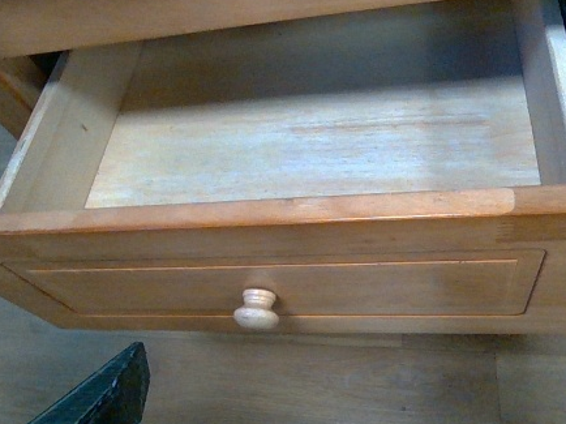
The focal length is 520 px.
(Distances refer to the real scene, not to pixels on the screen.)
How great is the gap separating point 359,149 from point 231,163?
98mm

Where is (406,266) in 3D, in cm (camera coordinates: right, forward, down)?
(5.9, 24.6, 2.6)

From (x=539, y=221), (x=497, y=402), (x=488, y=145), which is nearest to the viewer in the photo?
(x=539, y=221)

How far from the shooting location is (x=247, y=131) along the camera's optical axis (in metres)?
0.42

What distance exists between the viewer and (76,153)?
0.41m

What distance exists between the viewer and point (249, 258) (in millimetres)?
259

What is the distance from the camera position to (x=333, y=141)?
39.1 cm

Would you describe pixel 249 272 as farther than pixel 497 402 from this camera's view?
No

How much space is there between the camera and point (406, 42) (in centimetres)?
42.6

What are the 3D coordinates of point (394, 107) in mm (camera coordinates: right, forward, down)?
(84, 393, -79)

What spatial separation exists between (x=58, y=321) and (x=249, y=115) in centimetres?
21.5

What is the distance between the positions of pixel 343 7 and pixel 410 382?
0.44 metres

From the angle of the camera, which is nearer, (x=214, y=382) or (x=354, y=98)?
(x=354, y=98)

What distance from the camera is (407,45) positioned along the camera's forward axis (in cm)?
42.4

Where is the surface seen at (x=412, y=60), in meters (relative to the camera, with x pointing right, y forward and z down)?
(0.103, 0.414, -0.120)

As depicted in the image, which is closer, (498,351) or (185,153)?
(185,153)

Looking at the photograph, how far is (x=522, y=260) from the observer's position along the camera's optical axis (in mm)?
230

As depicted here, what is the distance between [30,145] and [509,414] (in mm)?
519

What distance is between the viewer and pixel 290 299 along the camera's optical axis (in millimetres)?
297

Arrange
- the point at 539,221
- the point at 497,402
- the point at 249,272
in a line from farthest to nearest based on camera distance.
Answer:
the point at 497,402 → the point at 249,272 → the point at 539,221

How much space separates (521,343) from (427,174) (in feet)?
1.08

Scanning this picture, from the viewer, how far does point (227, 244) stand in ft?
0.82

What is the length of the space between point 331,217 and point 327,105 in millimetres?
211
